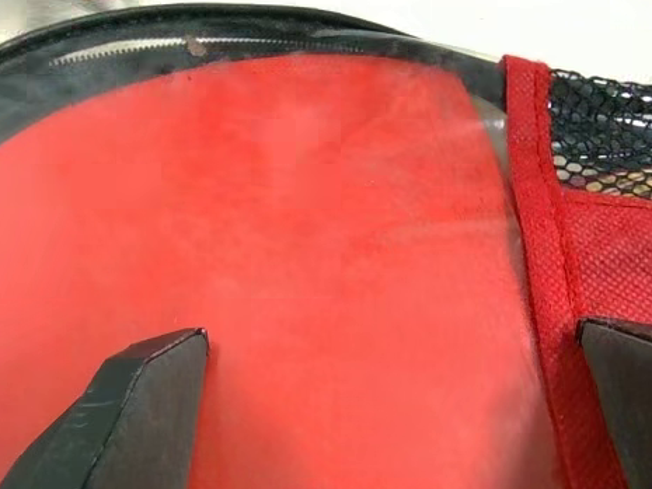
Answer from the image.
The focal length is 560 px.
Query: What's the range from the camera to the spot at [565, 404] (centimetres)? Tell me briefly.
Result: It's 9.8 centimeters away.
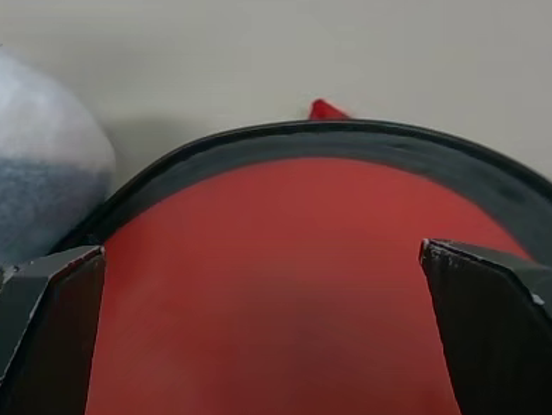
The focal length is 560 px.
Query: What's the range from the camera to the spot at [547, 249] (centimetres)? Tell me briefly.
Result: It's 15.6 centimeters away.
